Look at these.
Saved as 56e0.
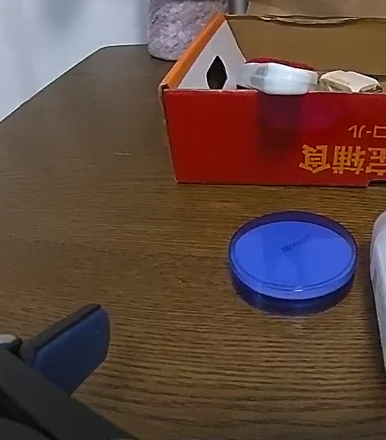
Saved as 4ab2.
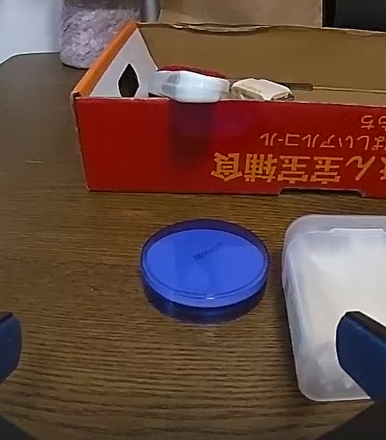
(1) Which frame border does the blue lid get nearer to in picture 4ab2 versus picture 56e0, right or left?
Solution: left
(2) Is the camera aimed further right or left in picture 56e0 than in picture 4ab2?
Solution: left
